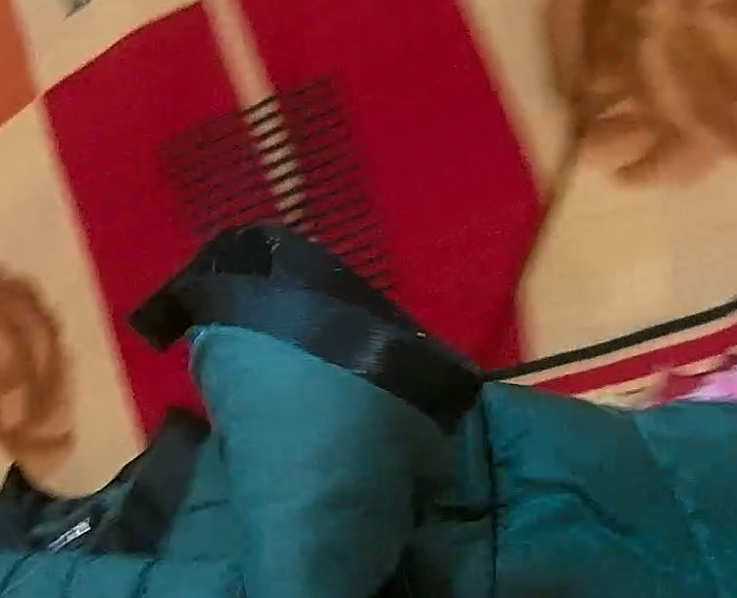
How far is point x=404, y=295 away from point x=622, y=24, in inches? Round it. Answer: 8 inches.
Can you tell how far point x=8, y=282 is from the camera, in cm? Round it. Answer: 35 centimetres.
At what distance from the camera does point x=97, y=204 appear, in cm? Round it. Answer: 33 centimetres.
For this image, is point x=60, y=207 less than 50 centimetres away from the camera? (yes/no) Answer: Yes.
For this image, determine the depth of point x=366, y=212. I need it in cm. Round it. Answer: 31 centimetres.
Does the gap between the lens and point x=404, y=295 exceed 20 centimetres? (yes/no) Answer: Yes.
